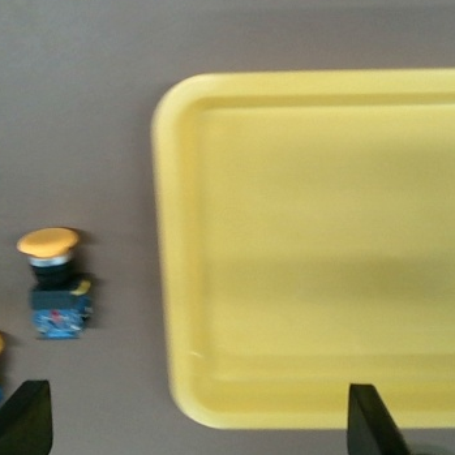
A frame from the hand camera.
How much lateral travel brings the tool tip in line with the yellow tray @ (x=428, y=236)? Right: 15.0 centimetres.
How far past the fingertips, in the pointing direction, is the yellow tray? 20.4 centimetres.
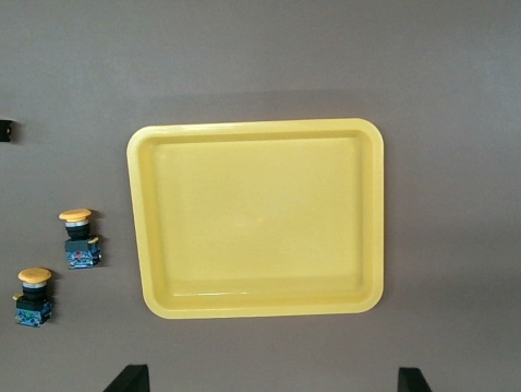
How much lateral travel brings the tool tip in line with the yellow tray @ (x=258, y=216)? Left: 5.2 centimetres.
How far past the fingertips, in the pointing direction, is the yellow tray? 43.3 centimetres.
